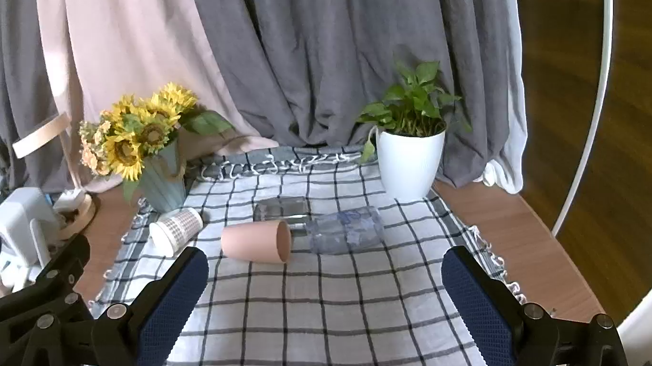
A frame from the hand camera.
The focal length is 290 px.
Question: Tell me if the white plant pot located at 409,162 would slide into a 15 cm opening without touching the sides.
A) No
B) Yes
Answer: B

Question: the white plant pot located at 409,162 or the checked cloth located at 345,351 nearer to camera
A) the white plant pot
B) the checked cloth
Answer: B

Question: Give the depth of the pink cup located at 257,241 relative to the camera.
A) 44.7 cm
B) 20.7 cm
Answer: A

